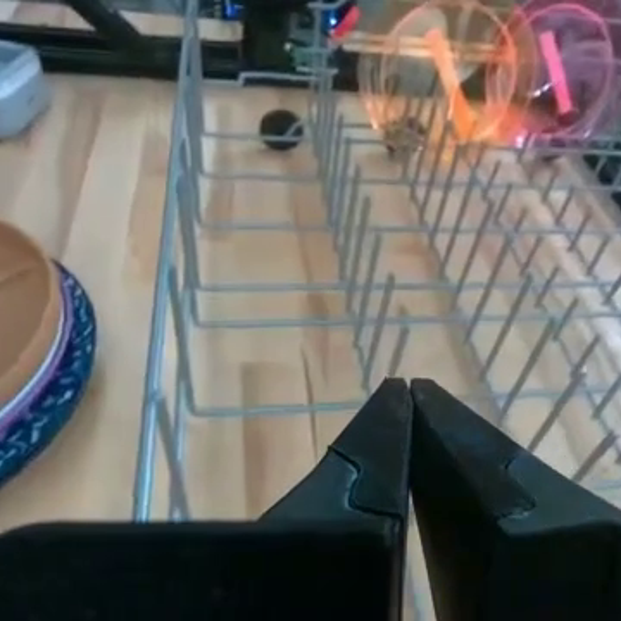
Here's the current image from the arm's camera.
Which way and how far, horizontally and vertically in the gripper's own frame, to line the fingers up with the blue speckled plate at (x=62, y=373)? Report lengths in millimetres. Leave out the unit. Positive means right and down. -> (-187, 93)
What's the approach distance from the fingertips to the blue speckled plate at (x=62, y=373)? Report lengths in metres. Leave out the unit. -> 0.191
